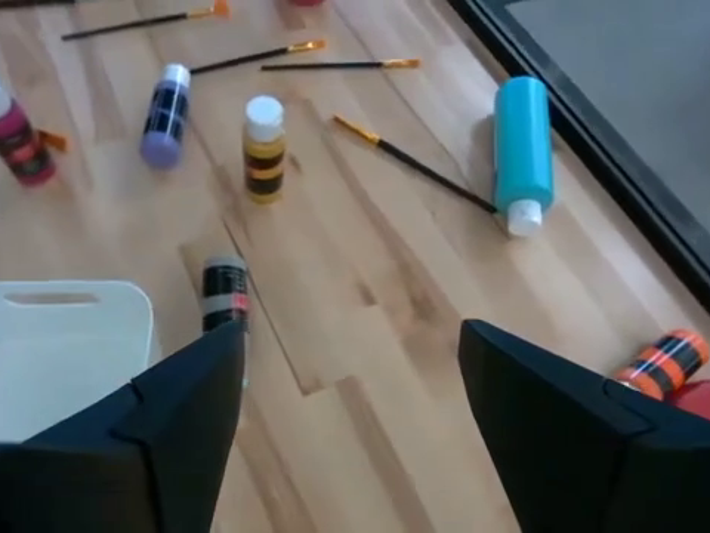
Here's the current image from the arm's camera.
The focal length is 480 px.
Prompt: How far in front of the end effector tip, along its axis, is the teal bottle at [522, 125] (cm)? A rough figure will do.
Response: 36 centimeters

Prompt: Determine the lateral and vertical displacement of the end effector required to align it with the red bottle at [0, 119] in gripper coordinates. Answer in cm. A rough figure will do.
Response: 24 centimeters to the left and 3 centimeters up

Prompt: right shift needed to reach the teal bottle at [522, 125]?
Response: yes

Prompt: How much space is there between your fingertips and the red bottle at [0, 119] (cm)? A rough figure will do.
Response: 36 centimeters

